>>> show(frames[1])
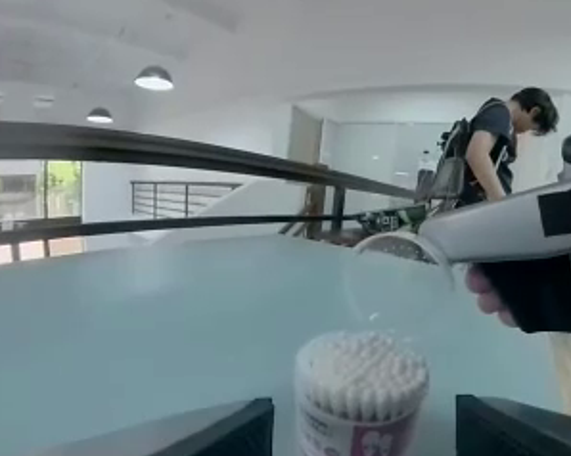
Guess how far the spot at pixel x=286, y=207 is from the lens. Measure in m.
3.47 meters.
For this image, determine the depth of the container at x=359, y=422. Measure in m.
0.10 meters.
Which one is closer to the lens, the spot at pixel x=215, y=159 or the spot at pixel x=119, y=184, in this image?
The spot at pixel x=215, y=159.
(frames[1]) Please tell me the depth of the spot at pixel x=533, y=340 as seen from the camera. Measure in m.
0.27 meters.
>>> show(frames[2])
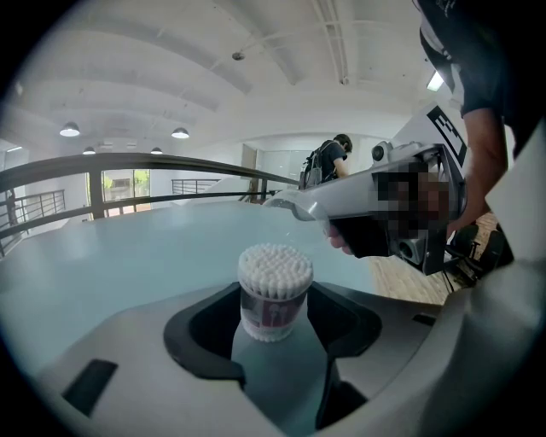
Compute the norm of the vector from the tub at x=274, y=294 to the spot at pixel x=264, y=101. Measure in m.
4.15 meters.
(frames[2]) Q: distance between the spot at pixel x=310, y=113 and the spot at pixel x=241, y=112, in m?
2.11 meters.
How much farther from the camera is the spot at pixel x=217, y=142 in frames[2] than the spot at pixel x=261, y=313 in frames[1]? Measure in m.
3.41 meters.
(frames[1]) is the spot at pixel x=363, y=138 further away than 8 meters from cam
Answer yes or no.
No.
